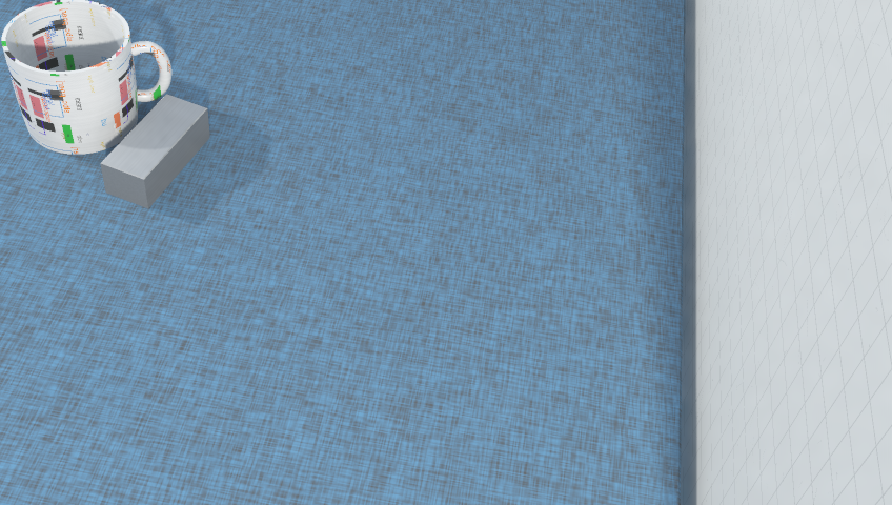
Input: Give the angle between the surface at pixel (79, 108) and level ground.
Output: 89°
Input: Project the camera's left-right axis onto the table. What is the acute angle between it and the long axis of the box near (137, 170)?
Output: 68°
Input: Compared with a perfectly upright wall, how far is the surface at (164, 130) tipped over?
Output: 90°
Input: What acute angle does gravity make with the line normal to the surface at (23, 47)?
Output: 89°
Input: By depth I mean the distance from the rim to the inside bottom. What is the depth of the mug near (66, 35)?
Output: 8.3cm
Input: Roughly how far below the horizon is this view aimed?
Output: 48°
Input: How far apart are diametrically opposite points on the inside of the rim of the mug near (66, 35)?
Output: 8.9cm
